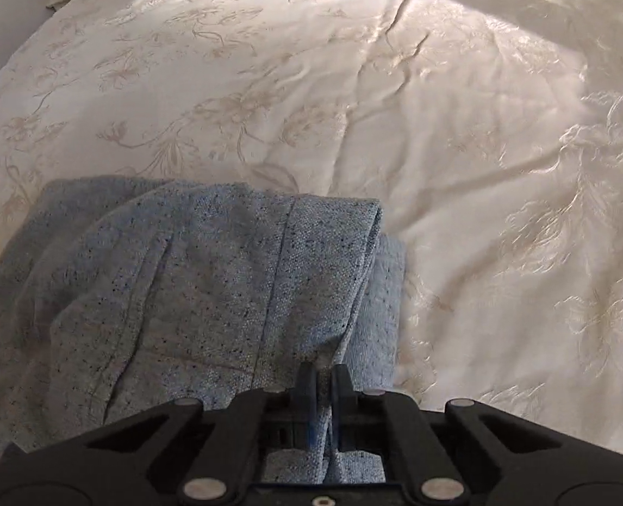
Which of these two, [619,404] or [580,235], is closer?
[619,404]

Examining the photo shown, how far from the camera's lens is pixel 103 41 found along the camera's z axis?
55.0 cm

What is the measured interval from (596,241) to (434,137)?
14.9 centimetres

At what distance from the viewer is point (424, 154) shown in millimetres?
296

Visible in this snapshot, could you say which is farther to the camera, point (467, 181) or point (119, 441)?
point (467, 181)

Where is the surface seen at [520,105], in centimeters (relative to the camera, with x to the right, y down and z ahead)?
(18.7, -13.7, 31.4)

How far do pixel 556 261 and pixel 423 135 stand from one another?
14.4 cm

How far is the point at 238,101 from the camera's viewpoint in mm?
366

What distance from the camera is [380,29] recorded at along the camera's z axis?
0.41 m

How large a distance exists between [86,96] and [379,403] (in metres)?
0.53

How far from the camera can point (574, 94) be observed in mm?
316

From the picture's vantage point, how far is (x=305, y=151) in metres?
0.32

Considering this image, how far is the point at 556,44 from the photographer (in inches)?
14.53

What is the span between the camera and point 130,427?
0.246ft

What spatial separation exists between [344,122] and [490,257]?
165mm

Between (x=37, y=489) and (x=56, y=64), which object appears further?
(x=56, y=64)

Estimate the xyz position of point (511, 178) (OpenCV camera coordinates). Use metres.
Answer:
(0.149, -0.058, 0.274)
